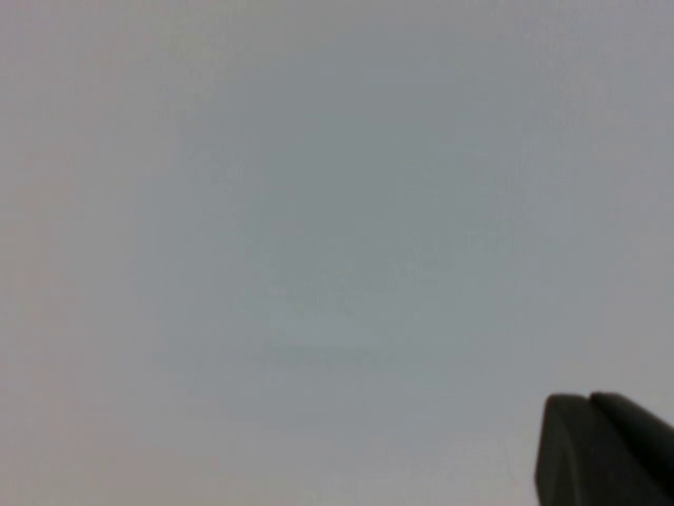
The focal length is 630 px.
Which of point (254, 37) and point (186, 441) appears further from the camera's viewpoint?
point (186, 441)

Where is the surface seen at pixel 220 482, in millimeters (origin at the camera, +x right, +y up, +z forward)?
(-100, -205, 595)

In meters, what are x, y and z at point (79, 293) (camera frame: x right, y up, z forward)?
(-0.215, -0.027, 0.553)

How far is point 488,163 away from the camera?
0.492m

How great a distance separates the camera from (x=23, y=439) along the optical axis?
595 mm

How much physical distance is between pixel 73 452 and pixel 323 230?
12.53 inches

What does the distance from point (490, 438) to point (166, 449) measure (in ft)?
0.959

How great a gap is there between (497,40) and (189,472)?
45.5 cm

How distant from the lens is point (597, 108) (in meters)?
0.476

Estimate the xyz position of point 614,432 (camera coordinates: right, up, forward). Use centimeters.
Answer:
(4.3, -2.6, 9.7)

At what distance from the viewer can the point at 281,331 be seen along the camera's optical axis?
1.804 feet

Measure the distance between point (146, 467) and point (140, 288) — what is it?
175mm

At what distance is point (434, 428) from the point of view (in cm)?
56.6

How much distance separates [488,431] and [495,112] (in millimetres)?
275

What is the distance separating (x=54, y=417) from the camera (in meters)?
0.587

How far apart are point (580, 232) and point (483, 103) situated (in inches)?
5.06

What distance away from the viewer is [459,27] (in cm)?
47.2

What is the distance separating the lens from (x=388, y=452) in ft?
1.886

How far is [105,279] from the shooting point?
21.58 inches
